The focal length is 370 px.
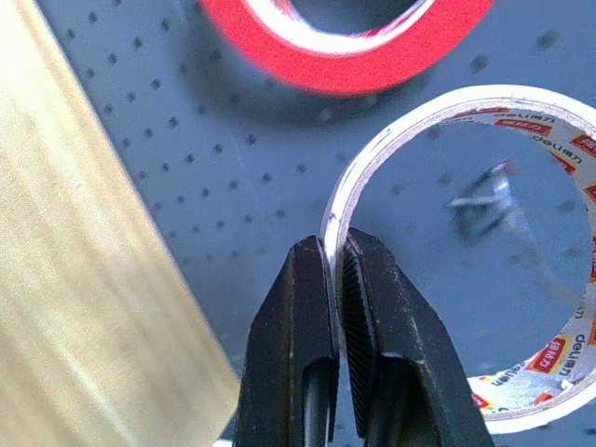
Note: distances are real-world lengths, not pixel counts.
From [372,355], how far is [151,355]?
0.253 m

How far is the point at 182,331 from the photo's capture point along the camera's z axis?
295 mm

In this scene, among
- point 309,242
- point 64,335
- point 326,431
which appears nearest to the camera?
point 326,431

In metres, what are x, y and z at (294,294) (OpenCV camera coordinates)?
(0.000, 0.014, 0.069)

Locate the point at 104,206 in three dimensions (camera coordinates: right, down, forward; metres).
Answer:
(-0.132, -0.012, 0.256)

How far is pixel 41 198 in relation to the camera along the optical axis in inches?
8.85

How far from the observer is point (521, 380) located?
0.106 meters

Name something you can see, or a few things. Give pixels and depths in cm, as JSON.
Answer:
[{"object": "hook", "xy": [480, 197], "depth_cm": 17.7}]

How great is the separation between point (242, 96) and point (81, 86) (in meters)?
0.130

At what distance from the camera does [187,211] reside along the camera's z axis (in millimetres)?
279

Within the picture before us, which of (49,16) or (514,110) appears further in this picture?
(49,16)

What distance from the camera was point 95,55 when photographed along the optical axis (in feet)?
0.806

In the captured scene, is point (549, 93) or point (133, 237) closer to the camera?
point (549, 93)

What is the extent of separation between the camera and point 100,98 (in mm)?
262

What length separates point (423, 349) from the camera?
2.39 inches

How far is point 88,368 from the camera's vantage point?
0.759ft

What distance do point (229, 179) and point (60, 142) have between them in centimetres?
11.3
